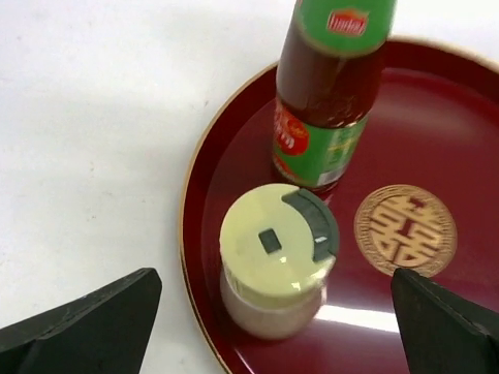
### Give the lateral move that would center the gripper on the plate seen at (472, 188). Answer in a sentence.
I need to move sideways to line up with the plate seen at (472, 188), and the move is 14.3 centimeters right.

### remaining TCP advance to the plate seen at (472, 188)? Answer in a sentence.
For the fingertips to be even with the plate seen at (472, 188), the arm must advance 13.2 centimeters.

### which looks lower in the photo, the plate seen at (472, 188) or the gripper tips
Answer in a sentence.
In the photo, the gripper tips appear lower than the plate seen at (472, 188).

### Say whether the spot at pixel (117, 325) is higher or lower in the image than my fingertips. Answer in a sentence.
In the image, the spot at pixel (117, 325) appears lower than the fingertips.

